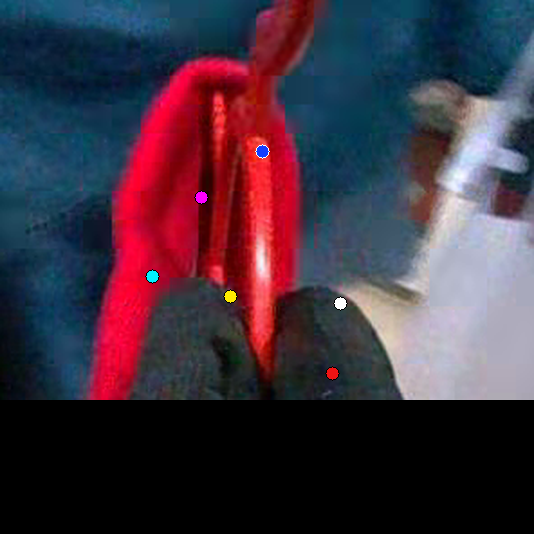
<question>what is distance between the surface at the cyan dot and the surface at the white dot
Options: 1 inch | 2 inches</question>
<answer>2 inches</answer>
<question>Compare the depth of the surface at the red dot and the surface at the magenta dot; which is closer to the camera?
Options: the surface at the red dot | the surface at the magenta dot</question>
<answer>the surface at the red dot</answer>
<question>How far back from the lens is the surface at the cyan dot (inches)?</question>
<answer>5 inches</answer>
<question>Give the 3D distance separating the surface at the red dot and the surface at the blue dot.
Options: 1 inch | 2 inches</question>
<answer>2 inches</answer>
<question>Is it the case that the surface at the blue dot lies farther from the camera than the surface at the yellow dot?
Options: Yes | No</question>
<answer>Yes</answer>
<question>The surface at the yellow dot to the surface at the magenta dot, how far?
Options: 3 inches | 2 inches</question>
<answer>2 inches</answer>
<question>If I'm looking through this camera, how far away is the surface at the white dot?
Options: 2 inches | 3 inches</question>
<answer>3 inches</answer>
